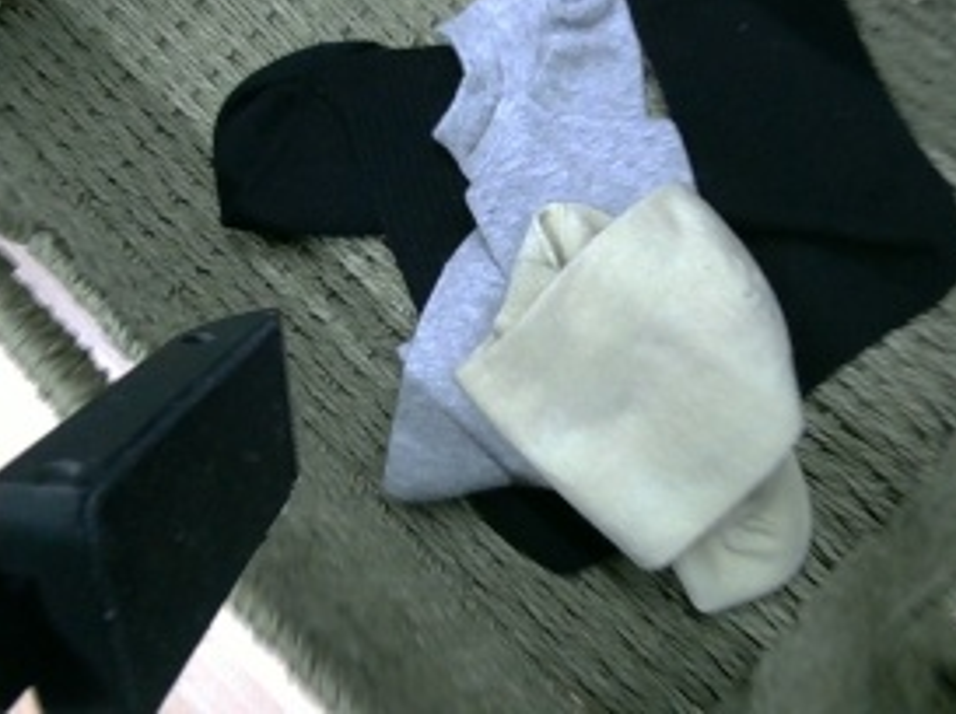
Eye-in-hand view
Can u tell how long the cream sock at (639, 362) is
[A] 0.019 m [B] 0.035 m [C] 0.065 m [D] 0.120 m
D
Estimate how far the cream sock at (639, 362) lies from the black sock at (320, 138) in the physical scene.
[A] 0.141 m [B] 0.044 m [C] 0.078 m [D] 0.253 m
A
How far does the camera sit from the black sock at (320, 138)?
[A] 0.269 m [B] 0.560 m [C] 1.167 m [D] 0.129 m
A
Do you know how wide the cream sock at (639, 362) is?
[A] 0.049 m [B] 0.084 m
B
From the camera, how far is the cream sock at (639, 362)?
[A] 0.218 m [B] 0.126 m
A
